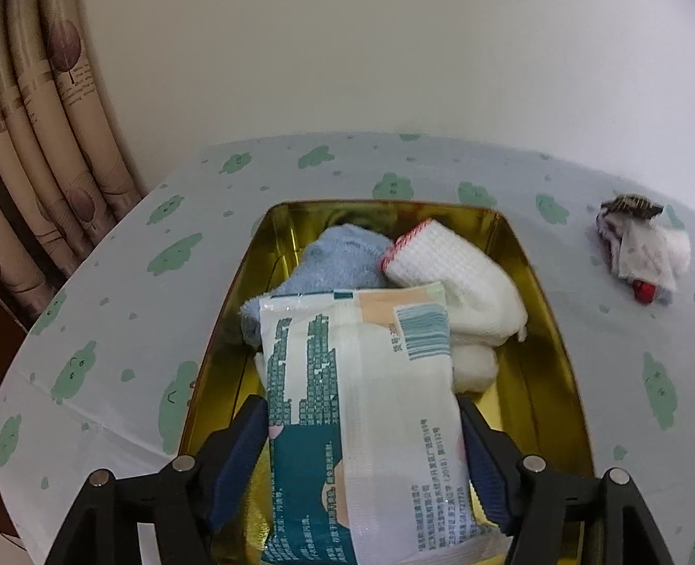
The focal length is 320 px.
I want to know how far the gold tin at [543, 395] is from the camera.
0.137 m
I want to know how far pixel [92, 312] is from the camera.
0.242 m
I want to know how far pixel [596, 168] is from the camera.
0.376 m
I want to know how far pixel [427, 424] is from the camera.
0.094 m
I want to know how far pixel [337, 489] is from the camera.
0.083 m
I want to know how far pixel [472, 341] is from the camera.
0.151 m
